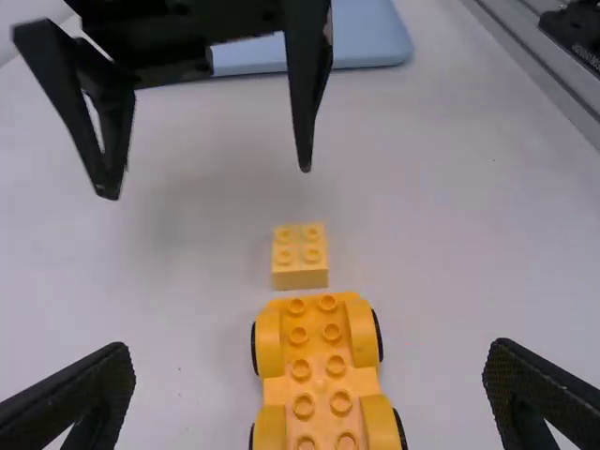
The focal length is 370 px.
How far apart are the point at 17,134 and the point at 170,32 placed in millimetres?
292

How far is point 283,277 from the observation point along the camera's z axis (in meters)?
0.21

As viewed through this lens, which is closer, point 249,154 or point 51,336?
point 51,336

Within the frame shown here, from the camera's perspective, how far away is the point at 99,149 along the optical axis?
0.17 meters

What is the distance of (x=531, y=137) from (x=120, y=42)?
312 millimetres

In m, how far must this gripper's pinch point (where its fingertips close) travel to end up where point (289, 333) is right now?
0.08

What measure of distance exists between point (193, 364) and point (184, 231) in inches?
3.98

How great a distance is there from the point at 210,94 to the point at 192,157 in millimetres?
120

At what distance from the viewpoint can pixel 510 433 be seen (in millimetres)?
84

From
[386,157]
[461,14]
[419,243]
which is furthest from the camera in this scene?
[461,14]

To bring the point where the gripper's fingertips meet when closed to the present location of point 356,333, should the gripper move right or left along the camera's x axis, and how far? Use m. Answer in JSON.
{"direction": "right", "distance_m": 0.021}

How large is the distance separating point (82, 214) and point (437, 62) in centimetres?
39.7

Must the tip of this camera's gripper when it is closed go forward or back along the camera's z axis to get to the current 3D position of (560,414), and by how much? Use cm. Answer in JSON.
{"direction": "back", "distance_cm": 2.7}

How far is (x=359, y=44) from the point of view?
0.44 metres

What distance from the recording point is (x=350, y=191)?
277 millimetres

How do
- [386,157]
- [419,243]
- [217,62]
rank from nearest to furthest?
[419,243] → [386,157] → [217,62]

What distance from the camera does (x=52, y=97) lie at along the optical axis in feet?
0.52

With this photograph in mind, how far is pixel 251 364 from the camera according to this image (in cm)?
19.0

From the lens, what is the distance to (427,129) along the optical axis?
0.33 m

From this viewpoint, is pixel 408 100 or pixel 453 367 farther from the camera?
pixel 408 100

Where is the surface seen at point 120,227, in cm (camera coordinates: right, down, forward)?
(-13.8, -0.1, 26.7)

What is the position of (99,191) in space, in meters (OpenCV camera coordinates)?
(-0.099, -0.017, 0.172)

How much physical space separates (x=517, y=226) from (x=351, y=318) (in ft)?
0.48

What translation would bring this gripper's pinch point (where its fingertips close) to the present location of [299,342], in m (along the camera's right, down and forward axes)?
(-0.004, 0.018, 0.075)

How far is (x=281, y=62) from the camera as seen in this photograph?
0.42 meters

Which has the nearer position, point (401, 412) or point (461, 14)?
point (401, 412)

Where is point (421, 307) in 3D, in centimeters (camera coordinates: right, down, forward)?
(6.4, 4.5, 20.6)
